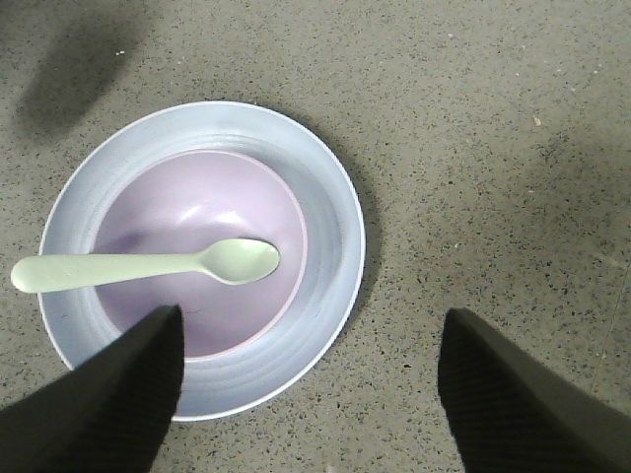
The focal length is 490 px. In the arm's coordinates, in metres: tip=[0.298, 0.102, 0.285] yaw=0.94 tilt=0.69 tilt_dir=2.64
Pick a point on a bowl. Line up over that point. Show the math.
Bowl: at (231, 376)
Where the gripper would land: (343, 363)
Offset right in the image: about -0.072 m
Offset up in the image: about -0.009 m
Image right, in the arm's axes = (cos(yaw), sin(yaw)) = (cos(0.94), sin(0.94)) = (0.590, 0.808)
Image up, in the arm's axes = (-sin(yaw), cos(yaw)) = (-0.808, 0.590)
Move = offset right * image right + offset up * image up = -0.072 * (0.590, 0.808) + (-0.009) * (-0.808, 0.590) = (-0.035, -0.063) m
Target = tip + move = (0.298, 0.102) + (-0.035, -0.063) = (0.263, 0.039) m
Distance to move = sqrt((-0.035)^2 + (-0.063)^2) = 0.072 m
Lined up already (within 0.02 m)? 0.072 >= 0.02, so no
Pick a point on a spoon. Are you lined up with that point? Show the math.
Spoon: at (235, 261)
Where the gripper would land: (343, 363)
Offset right in the image: about -0.074 m
Offset up in the image: about 0.065 m
Image right, in the arm's axes = (cos(yaw), sin(yaw)) = (cos(0.94), sin(0.94)) = (0.590, 0.808)
Image up, in the arm's axes = (-sin(yaw), cos(yaw)) = (-0.808, 0.590)
Move = offset right * image right + offset up * image up = -0.074 * (0.590, 0.808) + 0.065 * (-0.808, 0.590) = (-0.096, -0.021) m
Target = tip + move = (0.298, 0.102) + (-0.096, -0.021) = (0.202, 0.081) m
Distance to move = sqrt((-0.096)^2 + (-0.021)^2) = 0.098 m
Lined up (within 0.02 m)? 0.098 >= 0.02, so no
